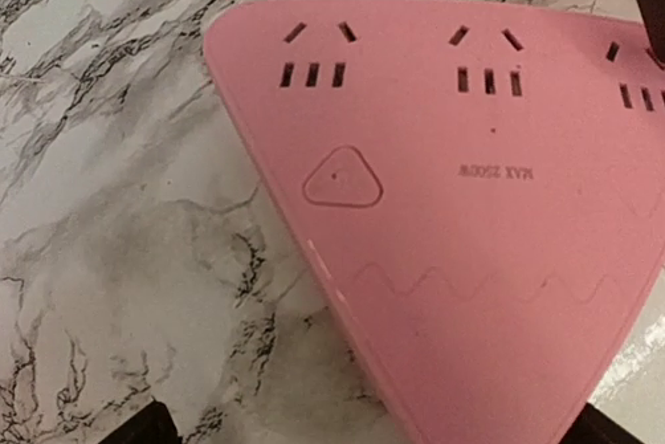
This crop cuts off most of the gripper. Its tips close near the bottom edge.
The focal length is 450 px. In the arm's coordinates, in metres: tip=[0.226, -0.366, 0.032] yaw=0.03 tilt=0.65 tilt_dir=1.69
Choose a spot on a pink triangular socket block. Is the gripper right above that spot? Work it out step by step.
Pink triangular socket block: pixel (515, 155)
Spot straight below the gripper: (372, 405)
Gap right in the image ≈ 0.034 m
Gap up in the image ≈ 0.059 m
Image right, in the arm's axes = (cos(yaw), sin(yaw)) = (cos(0.03), sin(0.03)) = (1.000, 0.030)
Image up, in the arm's axes = (-sin(yaw), cos(yaw)) = (-0.030, 1.000)
Move = gap right × image right + gap up × image up = 0.034 × (1.000, 0.030) + 0.059 × (-0.030, 1.000) = (0.032, 0.060) m
Goal = tip + move = (0.226, -0.366) + (0.032, 0.060) = (0.258, -0.306) m
Distance to move = √(0.032² + 0.060²) = 0.068 m
Lined up (within 0.02 m)? 0.068 ≥ 0.02, so no
